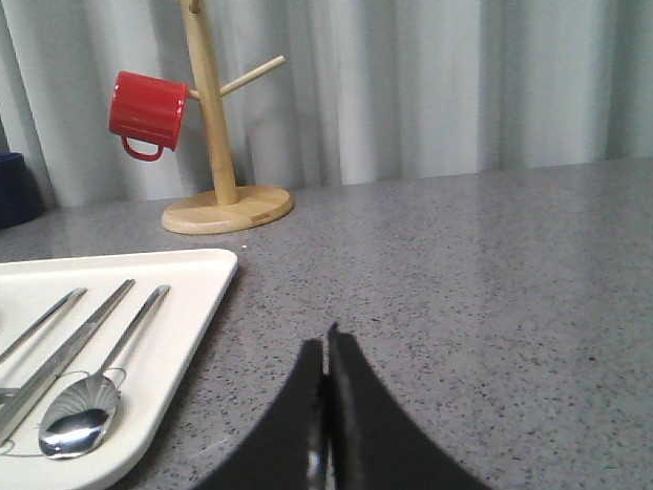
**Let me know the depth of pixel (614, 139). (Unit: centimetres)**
65cm

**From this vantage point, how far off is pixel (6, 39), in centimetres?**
63cm

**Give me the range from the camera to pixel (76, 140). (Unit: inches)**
27in

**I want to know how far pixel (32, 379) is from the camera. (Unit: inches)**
12in

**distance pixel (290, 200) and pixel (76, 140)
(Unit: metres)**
0.31m

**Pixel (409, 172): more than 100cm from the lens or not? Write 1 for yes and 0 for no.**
0

